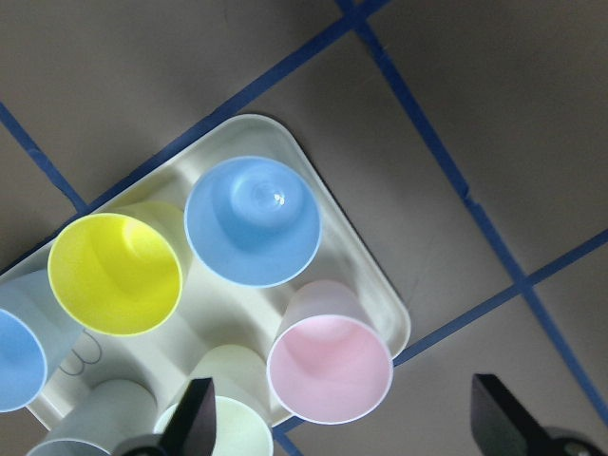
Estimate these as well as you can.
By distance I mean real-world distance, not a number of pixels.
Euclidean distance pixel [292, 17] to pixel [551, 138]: 19.7 centimeters
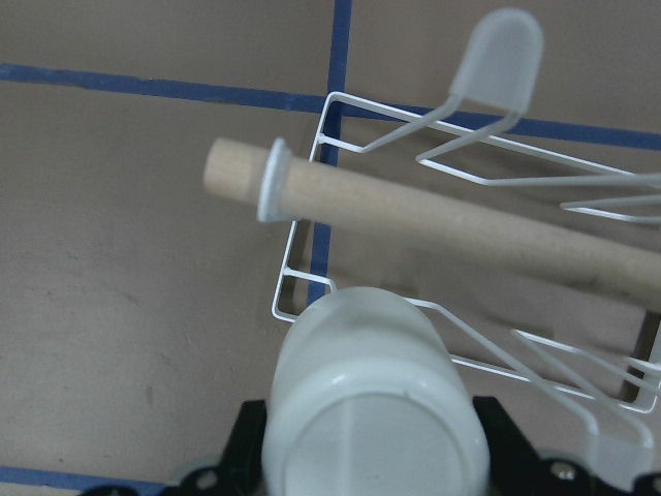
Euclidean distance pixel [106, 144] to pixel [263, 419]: 20.9 centimeters
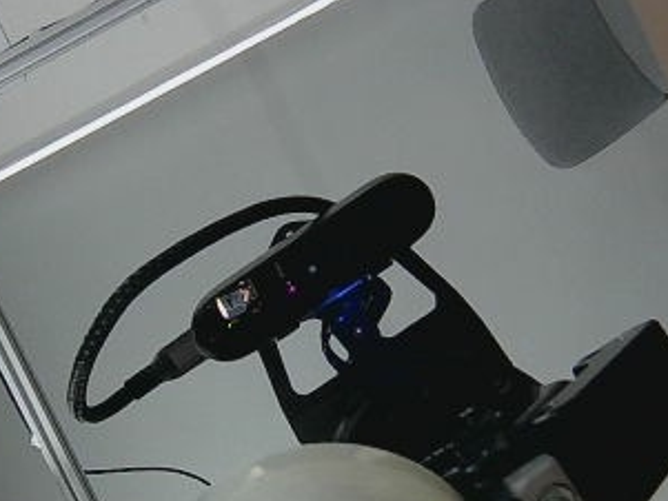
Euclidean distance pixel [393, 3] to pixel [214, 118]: 48.3 centimeters
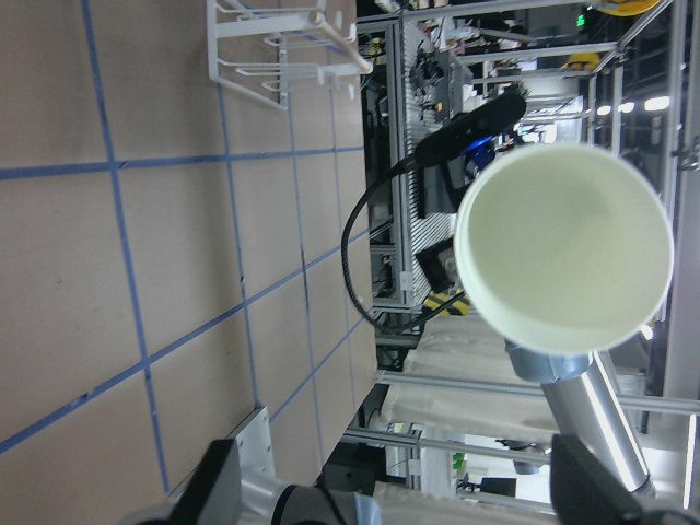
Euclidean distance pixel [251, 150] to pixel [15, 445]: 54.4 centimeters
